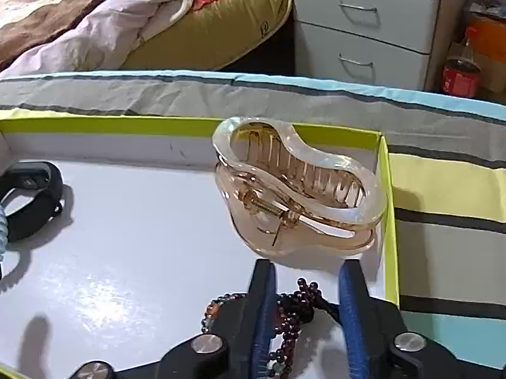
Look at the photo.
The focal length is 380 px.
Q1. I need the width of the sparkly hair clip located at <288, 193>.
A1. 5.3 cm

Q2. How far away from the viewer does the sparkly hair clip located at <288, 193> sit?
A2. 16.0 cm

